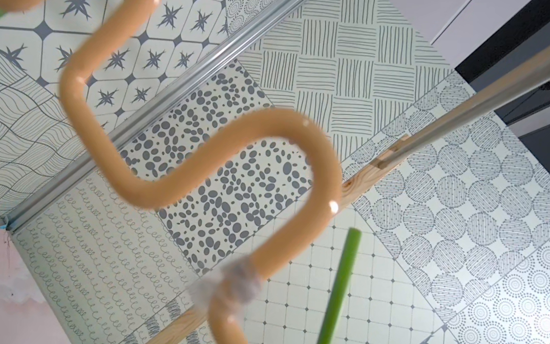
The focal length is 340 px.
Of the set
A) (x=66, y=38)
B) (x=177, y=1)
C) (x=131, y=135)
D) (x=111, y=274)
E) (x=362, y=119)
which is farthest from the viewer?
(x=362, y=119)

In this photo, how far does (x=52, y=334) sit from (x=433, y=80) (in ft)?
2.927

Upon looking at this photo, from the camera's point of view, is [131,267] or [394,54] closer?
[131,267]

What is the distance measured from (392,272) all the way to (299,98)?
390 millimetres

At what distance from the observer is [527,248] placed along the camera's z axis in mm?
751

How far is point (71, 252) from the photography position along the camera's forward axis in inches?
27.00

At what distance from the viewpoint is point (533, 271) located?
74.5 cm

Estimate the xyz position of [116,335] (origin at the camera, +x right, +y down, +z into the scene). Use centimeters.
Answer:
(-33.7, 32.3, 66.0)

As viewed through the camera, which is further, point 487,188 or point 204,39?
point 487,188

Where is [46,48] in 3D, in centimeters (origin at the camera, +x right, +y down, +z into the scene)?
(-31.1, -15.7, 44.0)

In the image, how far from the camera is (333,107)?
0.785 m

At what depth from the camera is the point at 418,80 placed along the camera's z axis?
2.650 feet

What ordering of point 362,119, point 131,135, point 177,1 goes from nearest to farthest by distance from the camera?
point 177,1, point 131,135, point 362,119

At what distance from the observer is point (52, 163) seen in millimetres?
644

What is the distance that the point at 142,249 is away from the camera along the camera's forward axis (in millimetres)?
699

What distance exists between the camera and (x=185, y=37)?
66.0 cm

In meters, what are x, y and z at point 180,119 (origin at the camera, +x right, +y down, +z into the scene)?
(-0.217, -0.109, 0.763)

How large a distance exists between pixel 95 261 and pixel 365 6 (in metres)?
0.793

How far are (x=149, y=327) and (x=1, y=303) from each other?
0.282m

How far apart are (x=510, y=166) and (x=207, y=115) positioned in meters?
0.626

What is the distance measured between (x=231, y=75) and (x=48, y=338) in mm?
618

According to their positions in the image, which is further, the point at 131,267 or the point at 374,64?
the point at 374,64

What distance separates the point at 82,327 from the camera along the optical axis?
0.657m
